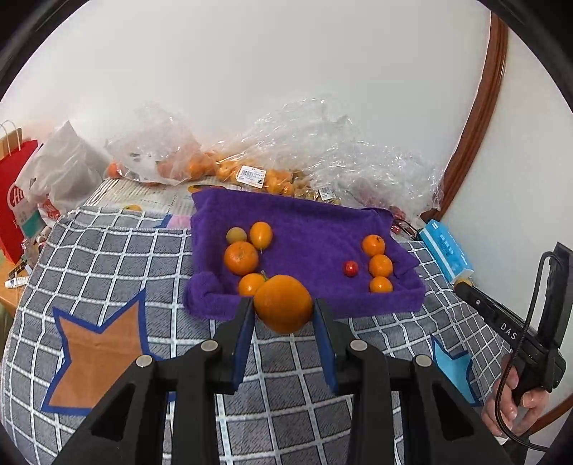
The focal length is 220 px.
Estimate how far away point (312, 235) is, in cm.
37.0
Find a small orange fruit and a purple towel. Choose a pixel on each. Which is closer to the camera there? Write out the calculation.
Small orange fruit: pixel (241, 257), depth ≈ 25.1 cm
Purple towel: pixel (317, 236), depth ≈ 37.2 cm
Compare the depths: 25.1 < 37.2
Answer: small orange fruit
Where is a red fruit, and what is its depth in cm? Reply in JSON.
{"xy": [351, 267], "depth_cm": 31.0}
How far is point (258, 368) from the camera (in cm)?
18.7
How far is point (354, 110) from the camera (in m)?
0.442
